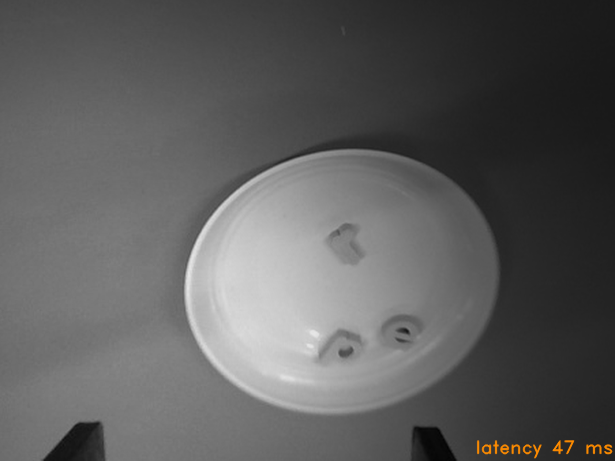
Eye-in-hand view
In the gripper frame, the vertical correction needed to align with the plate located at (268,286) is 1.0 centimetres up.
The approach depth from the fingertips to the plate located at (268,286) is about 19.4 centimetres.
